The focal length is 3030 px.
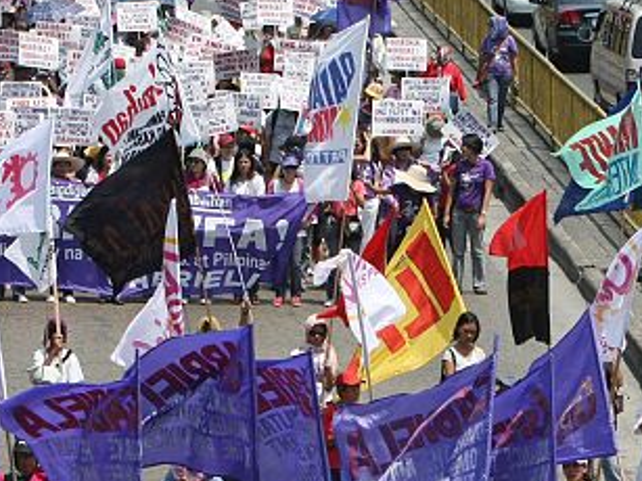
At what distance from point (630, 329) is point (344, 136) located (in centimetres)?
358

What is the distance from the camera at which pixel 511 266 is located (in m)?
22.4

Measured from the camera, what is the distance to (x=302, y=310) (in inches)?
1174

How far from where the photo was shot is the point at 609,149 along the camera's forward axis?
2655 cm

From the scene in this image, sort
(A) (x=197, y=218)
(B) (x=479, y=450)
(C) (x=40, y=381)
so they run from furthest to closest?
(A) (x=197, y=218) → (C) (x=40, y=381) → (B) (x=479, y=450)

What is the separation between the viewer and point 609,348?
69.9ft

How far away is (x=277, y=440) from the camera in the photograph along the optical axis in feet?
58.0

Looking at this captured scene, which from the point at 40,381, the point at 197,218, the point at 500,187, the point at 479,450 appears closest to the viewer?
the point at 479,450

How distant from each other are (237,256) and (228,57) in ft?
15.1

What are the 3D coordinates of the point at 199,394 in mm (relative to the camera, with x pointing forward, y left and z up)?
(17358, 693, -879)

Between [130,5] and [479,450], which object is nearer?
[479,450]

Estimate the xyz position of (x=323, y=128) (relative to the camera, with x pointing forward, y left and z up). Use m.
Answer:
(27.38, -0.02, 1.01)

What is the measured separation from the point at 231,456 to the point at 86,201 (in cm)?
486

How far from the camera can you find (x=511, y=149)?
123 feet

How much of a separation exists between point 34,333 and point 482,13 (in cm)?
1663

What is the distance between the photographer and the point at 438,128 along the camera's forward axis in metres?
32.7

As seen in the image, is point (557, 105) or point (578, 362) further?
point (557, 105)

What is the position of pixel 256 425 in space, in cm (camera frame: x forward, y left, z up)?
(1733, 37, -106)

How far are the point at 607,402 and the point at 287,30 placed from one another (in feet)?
69.3

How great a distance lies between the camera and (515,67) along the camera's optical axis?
3991 centimetres

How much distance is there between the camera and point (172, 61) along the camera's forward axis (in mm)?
32192

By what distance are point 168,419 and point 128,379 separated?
341 mm
